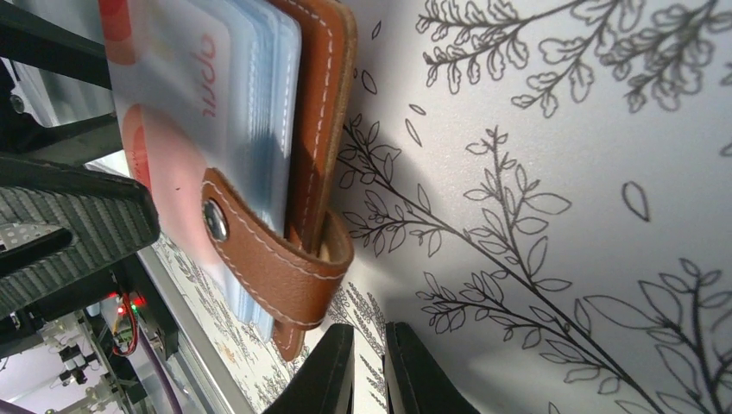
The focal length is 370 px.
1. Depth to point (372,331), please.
10.4 cm
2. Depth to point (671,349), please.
5.2 cm
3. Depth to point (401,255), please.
8.5 cm
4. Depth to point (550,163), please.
5.5 cm
